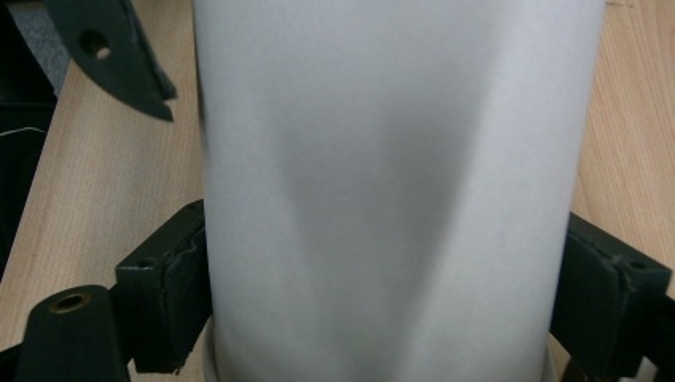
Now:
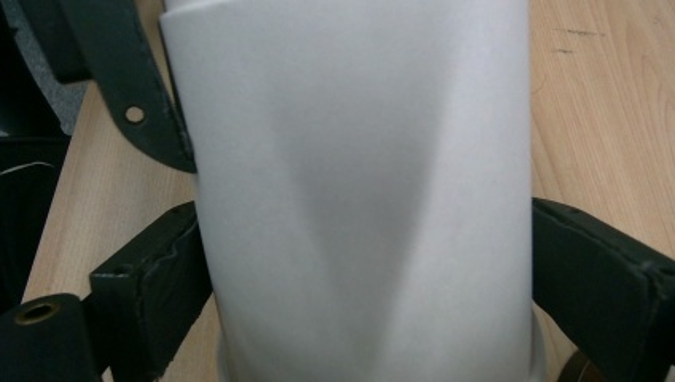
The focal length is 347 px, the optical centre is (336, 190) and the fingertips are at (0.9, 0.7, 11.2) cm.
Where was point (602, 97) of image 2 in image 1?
[626, 74]
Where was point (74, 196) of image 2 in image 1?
[61, 159]
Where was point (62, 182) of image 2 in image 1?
[49, 144]
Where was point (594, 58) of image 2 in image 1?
[620, 31]
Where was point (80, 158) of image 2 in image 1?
[69, 118]
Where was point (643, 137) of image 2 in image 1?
[668, 117]
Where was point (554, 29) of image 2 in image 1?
out of view
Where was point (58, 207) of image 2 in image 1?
[44, 170]
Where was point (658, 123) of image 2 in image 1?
out of view
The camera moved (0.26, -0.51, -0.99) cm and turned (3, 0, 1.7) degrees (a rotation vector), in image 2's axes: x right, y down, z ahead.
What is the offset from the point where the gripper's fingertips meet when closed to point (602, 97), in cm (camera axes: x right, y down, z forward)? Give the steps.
In image 1: (626, 74)
Lens distortion: small
Corrected for the turn = (626, 74) rotated by (-3, 0, -1.7) degrees = (618, 86)
Disparity in x = 618 − 602 = 16 px
Pixels from centre = 618 − 336 = 282 px
Depth = (focal length × move right − pixels from centre × move ahead) ÷ disparity = (347 × 0.26 − 282 × (-0.99)) ÷ 16 = (90.22 − (-279.18)) ÷ 16 = 369.4 ÷ 16 = 23.1 cm
Right of the camera ≈ 17.9 cm
Down from the camera ≈ -6.2 cm
From the fingertips = (right, down, depth) − fingertips = (17.9, -6.2, 23.1) − (0.9, 0.7, 11.2) = (17.0, -6.9, 11.9) cm
Between the fingers? no
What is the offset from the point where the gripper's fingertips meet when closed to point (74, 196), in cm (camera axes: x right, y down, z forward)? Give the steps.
In image 1: (61, 159)
Lens distortion: small, but the parallax is too slight for a reliable depth
Depth by eye ≈ 15.9 cm
Right of the camera ≈ -12.2 cm
Down from the camera ≈ 0.3 cm
From the fingertips = (right, down, depth) − fingertips = (-12.2, 0.3, 15.9) − (0.9, 0.7, 11.2) = (-13.1, -0.4, 4.7) cm
Between the fingers? no
